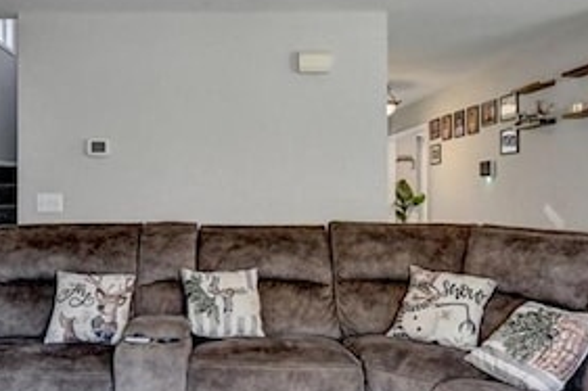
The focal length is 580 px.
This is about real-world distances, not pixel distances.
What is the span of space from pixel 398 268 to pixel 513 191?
2.92m

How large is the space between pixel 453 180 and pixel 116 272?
5156mm

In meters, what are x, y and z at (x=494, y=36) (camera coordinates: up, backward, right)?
(1.24, -4.75, 1.53)

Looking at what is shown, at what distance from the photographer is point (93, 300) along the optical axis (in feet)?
8.97

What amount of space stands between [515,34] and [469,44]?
15.9 inches

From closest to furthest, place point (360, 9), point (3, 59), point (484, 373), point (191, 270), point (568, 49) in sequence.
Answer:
point (484, 373) → point (191, 270) → point (360, 9) → point (568, 49) → point (3, 59)

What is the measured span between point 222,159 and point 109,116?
810 mm

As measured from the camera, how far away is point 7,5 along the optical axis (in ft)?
11.3

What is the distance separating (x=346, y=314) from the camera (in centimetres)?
301

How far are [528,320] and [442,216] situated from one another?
5.21 m

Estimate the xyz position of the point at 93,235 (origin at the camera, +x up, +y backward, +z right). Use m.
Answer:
(-0.22, -3.02, -1.10)

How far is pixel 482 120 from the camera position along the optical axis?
20.5 feet

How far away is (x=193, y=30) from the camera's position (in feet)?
12.4

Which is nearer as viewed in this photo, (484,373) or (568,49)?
(484,373)

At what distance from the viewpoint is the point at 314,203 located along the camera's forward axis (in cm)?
394

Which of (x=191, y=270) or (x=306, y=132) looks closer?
(x=191, y=270)

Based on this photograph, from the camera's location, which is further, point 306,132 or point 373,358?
point 306,132

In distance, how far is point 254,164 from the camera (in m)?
3.87

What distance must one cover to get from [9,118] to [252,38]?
319 centimetres

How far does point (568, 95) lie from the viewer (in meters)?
4.75

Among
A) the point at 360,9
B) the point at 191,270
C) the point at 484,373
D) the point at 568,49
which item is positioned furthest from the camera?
the point at 568,49

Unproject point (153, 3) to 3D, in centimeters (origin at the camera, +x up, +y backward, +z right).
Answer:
(120, -352, -89)

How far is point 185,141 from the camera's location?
3.79m
